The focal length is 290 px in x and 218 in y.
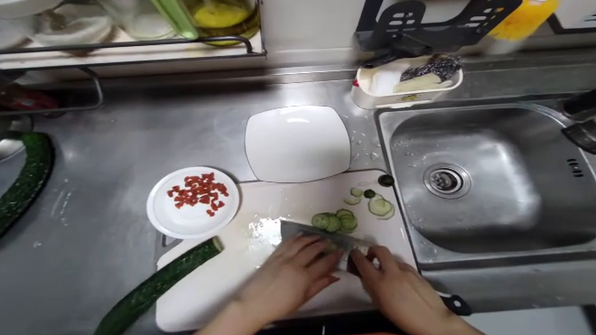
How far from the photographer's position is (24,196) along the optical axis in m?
0.498

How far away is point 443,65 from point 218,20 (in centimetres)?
38.6

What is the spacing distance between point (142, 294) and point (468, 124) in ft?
2.558

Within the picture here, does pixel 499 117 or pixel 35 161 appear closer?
pixel 35 161

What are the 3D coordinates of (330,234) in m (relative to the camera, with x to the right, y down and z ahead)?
(0.052, 0.137, 0.487)

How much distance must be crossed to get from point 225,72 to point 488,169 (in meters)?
0.674

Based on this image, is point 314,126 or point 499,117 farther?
point 499,117

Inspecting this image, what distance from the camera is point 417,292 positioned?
37.3cm

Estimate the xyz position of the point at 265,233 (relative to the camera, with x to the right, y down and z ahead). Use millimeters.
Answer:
(-51, 134, 485)

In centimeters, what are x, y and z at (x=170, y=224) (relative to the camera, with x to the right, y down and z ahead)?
(-20.4, 11.6, 48.7)

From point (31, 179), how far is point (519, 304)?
832mm

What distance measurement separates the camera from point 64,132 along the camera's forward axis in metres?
0.560

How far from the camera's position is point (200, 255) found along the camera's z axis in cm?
45.4

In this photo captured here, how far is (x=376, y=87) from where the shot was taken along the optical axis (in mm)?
481

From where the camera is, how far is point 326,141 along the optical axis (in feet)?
1.626

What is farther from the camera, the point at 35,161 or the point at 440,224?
the point at 440,224

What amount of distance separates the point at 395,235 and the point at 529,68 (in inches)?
19.33

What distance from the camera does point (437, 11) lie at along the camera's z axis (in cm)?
36.3

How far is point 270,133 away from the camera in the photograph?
0.501 m

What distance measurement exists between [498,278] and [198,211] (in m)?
0.486

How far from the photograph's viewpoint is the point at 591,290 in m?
0.494
